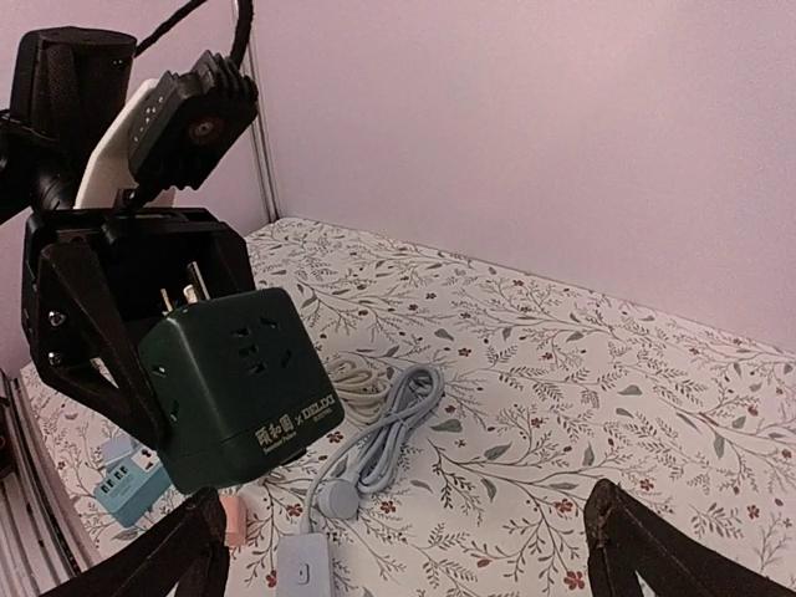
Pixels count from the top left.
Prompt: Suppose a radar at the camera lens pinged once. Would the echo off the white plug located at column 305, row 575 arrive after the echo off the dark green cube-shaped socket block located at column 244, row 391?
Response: Yes

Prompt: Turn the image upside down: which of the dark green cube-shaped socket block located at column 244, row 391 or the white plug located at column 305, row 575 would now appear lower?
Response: The dark green cube-shaped socket block

